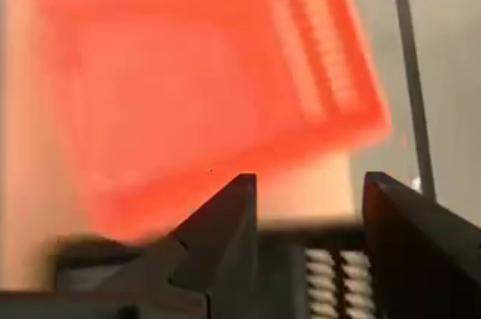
How far forward along the gripper's pointing direction does the orange basket at <200, 61> sit relative to the gripper's fingertips? Answer in a sentence.
Looking down the gripper's axis, the fingertips are behind the orange basket at <200, 61> by 15.2 cm.
How far forward along the gripper's pointing direction does the black basket at <281, 309> sit relative to the gripper's fingertips? Answer in a sentence.
Looking down the gripper's axis, the fingertips are behind the black basket at <281, 309> by 10.2 cm.
To get the tool pointing straight at the black basket at <281, 309>, which way do I go and by how much? Answer in a sentence.
For the TCP to aim directly at the black basket at <281, 309>, the required in-plane correction is 0.1 cm to the left and 13.0 cm down.
Should the TCP slide left or right to align with the orange basket at <200, 61>? Answer in a sentence.
Relative to the gripper, the orange basket at <200, 61> is on the left.
